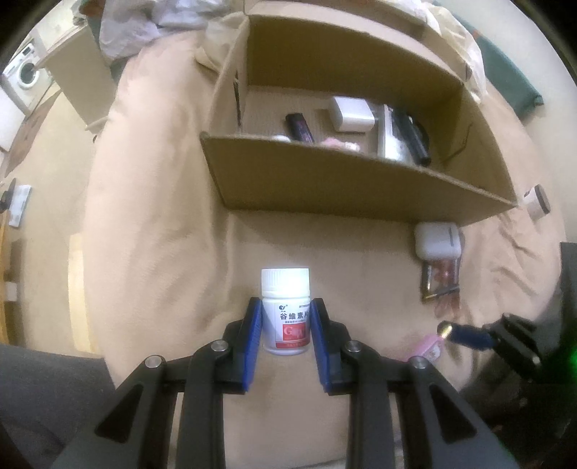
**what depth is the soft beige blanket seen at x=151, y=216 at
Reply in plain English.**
The soft beige blanket seen at x=151, y=216 has a depth from the camera of 17.6 centimetres.

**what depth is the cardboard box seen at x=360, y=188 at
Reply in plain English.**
The cardboard box seen at x=360, y=188 has a depth from the camera of 13.9 centimetres.

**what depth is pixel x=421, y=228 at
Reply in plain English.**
Pixel x=421, y=228 has a depth from the camera of 19.8 centimetres.

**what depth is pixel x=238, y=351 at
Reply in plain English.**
Pixel x=238, y=351 has a depth from the camera of 7.7 centimetres.

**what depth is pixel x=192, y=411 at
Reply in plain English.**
Pixel x=192, y=411 has a depth from the camera of 4.6 centimetres.

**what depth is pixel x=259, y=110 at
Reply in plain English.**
Pixel x=259, y=110 has a depth from the camera of 21.7 centimetres.

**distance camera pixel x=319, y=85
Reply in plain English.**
The estimated depth of pixel x=319, y=85 from the camera is 22.6 centimetres.

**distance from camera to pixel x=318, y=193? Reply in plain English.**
Pixel x=318, y=193 lies at roughly 15.2 centimetres from the camera.

